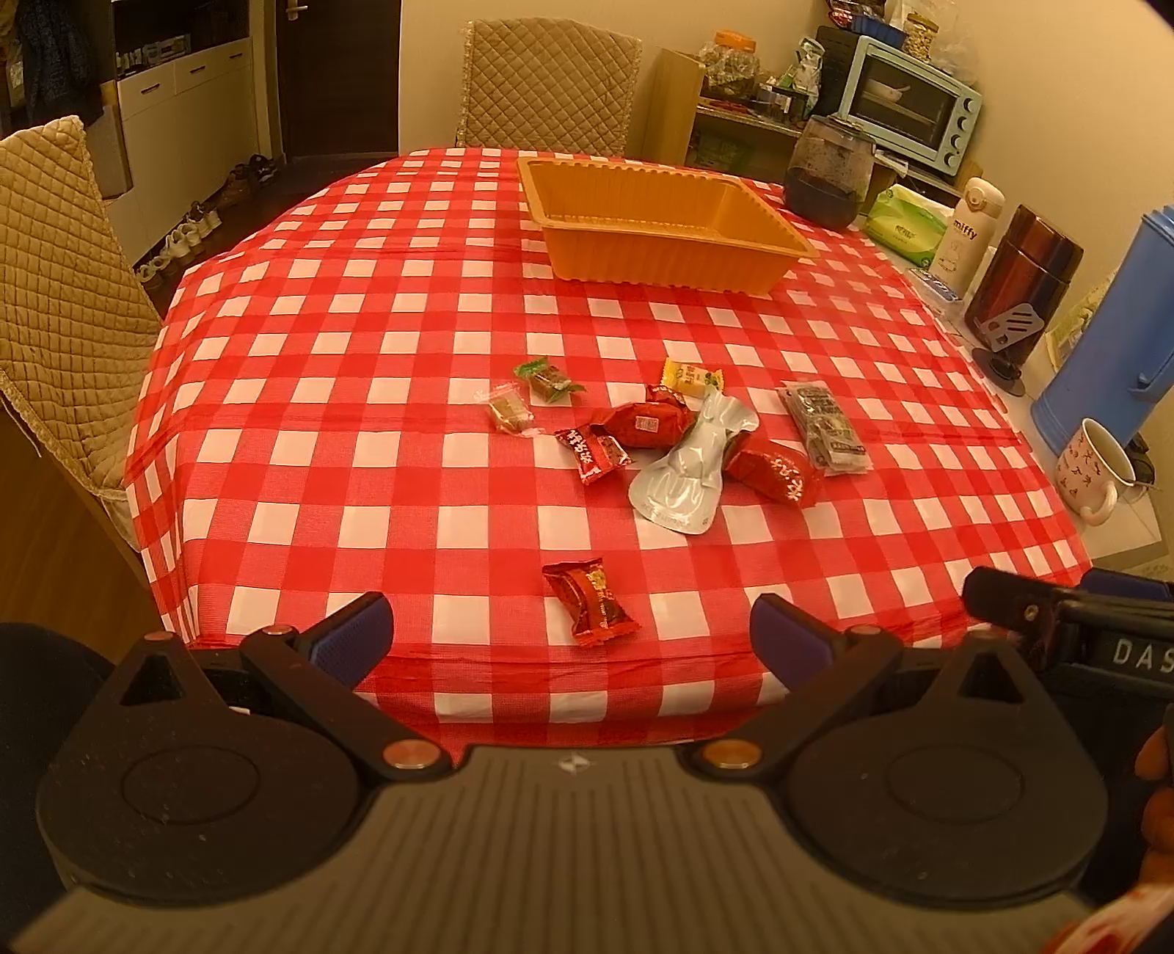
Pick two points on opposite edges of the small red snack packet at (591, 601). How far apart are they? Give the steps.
Physical size ≈ 4.2 cm
Opposite edges: (572, 562), (609, 638)
Apparent size = √((609 - 572)² + (638 - 562)²) = 85 px
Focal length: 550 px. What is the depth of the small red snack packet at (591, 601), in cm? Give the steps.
Distance = focal length · physical size / apparent size = 550 · 4.2 / 85 = 27.2 cm
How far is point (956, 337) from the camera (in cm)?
55.6
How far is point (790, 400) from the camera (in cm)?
38.7
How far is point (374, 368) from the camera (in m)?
0.374
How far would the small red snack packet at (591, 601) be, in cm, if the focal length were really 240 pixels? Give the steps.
Distance = focal length · physical size / apparent size = 240 · 4.2 / 85 = 11.9 cm
